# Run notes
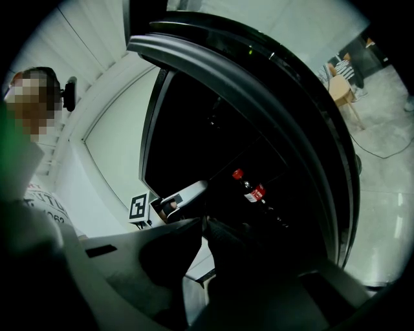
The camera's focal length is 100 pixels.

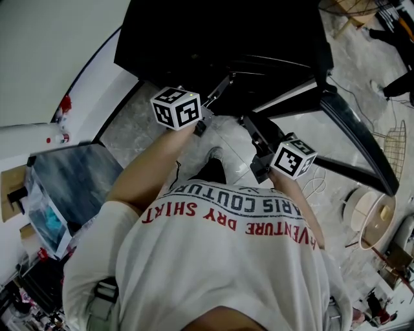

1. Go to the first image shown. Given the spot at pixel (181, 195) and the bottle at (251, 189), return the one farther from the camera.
bottle at (251, 189)
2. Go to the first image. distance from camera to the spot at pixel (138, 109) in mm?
936
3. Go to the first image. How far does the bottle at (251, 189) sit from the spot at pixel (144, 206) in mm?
248
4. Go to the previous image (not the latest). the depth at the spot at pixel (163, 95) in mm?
116
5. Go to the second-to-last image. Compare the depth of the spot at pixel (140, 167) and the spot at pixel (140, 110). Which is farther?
spot at pixel (140, 110)
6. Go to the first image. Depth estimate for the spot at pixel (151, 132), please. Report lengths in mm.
162
